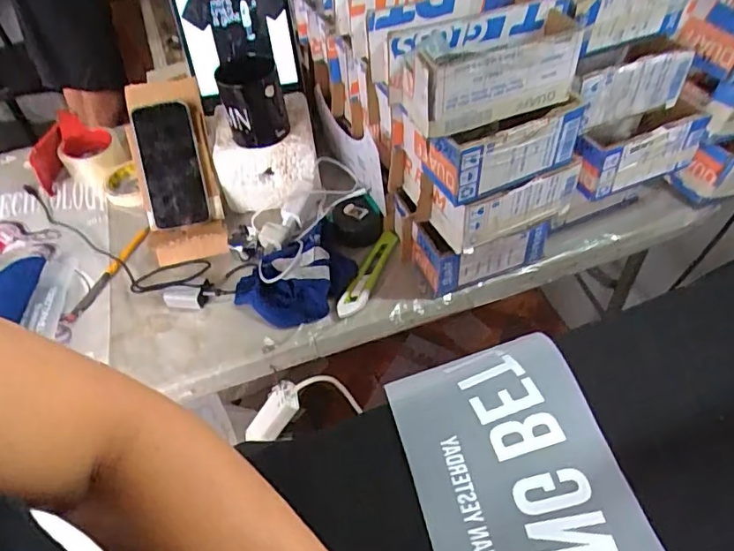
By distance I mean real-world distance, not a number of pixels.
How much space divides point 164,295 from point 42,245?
10.57 inches

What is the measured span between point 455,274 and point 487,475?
0.975 feet

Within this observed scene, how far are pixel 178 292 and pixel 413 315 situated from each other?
0.310 meters

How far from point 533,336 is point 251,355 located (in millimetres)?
331

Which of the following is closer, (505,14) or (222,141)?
(505,14)

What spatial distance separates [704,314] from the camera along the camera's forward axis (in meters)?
0.487

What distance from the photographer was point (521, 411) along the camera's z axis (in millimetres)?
440

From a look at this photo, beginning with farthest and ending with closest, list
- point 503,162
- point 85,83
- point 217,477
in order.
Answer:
point 85,83 → point 503,162 → point 217,477

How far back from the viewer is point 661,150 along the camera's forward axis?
662 millimetres

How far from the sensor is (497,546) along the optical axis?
380mm

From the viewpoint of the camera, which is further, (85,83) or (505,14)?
(85,83)

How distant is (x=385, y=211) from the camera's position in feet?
2.525

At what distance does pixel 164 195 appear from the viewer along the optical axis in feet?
2.650

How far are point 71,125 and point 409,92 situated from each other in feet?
2.329

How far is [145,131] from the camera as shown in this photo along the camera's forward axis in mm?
754

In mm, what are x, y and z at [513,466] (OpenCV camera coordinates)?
(111, 145, 414)

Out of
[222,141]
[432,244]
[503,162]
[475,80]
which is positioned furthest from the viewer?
[222,141]

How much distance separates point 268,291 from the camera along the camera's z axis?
70.6 cm

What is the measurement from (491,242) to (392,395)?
259mm

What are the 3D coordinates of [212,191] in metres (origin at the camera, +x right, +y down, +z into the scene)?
(-0.220, -0.120, 0.773)

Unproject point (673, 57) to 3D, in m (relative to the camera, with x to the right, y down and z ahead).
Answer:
(0.343, -0.243, 0.609)

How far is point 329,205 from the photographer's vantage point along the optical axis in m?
0.792

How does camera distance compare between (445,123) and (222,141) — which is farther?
(222,141)
